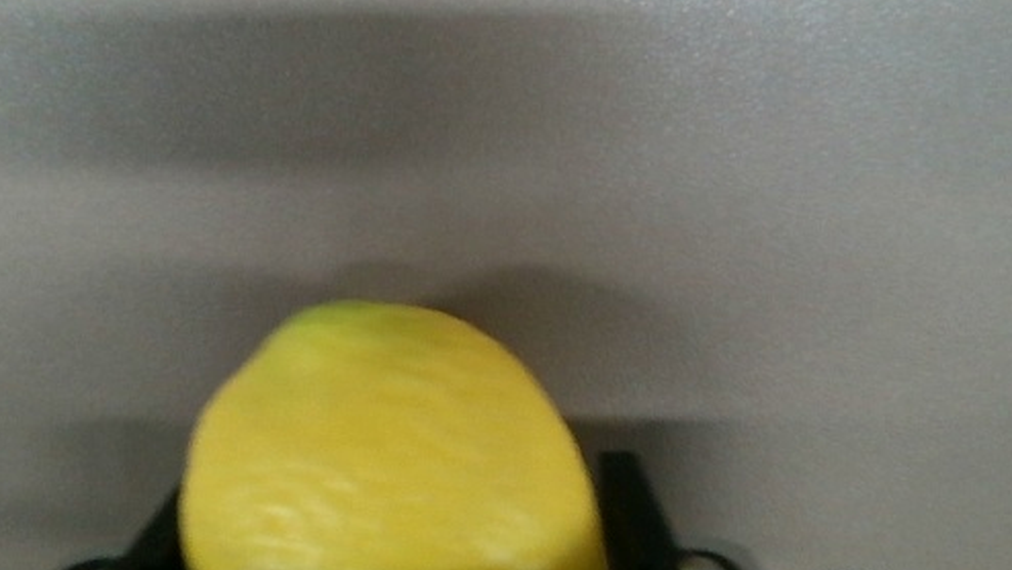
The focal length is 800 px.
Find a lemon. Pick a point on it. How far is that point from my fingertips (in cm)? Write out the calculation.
Where the fingertips would meet: at (420, 478), depth ~ 16.4 cm
Lemon: at (392, 515), depth ~ 10.6 cm
Forward = object depth - fingertip depth = 10.6 - 16.4 = -5.8 cm
Right of the fingertips ~ 0.0 cm
Down from the fingertips ~ -1.6 cm
Distance = sqrt(forward**2 + right**2 + down**2) = sqrt((-5.8)**2 + 0.0**2 + (-1.6)**2) = 6.0 cm
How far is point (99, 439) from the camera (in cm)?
15.6
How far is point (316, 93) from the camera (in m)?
0.14
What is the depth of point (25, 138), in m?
0.15
